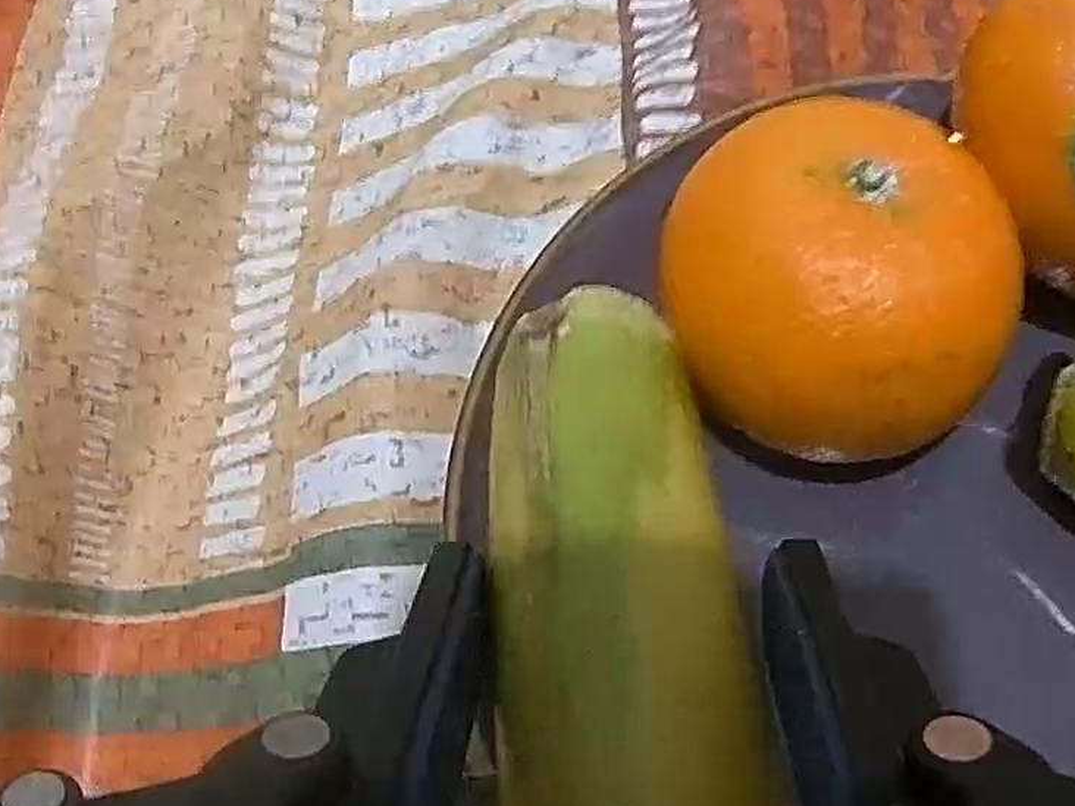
required jaw opening for the smaller orange at (836,248):
60 millimeters
camera proximity the dark purple plate at (950,554) vs the striped patchwork blanket at (184,69):
The dark purple plate
